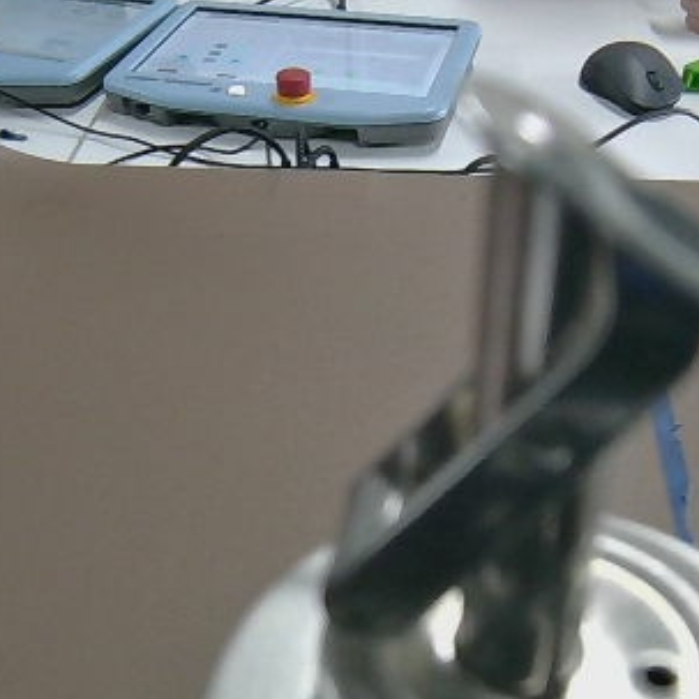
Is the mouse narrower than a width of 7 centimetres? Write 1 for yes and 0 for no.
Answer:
0
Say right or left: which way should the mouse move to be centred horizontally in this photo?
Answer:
Left
